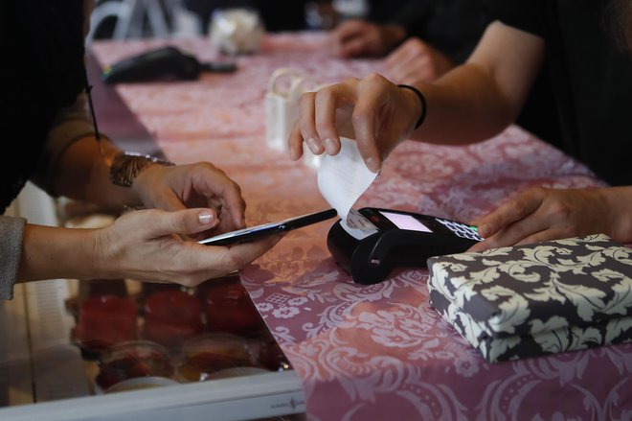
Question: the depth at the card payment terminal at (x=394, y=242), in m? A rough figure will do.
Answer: Looks like 1.3 metres.

